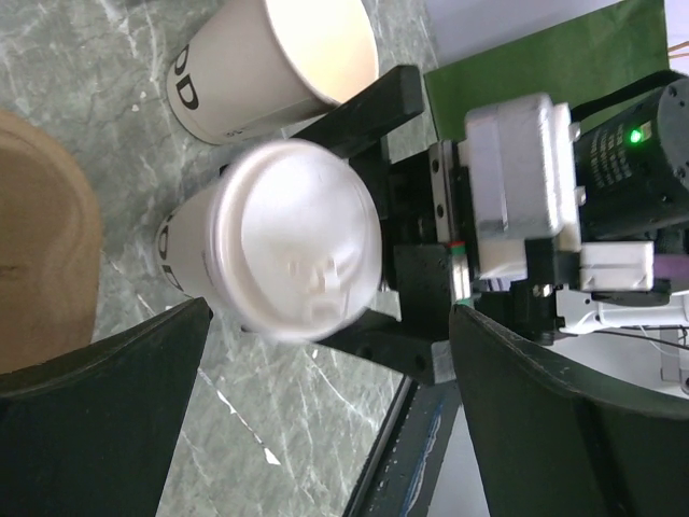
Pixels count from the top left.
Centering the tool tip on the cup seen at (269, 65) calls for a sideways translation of 0.03 meters to the left.
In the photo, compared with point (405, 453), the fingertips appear higher.
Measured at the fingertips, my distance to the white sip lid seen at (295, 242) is 0.04 meters.
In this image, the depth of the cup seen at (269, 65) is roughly 0.20 meters.
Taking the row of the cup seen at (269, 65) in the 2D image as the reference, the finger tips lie below it.
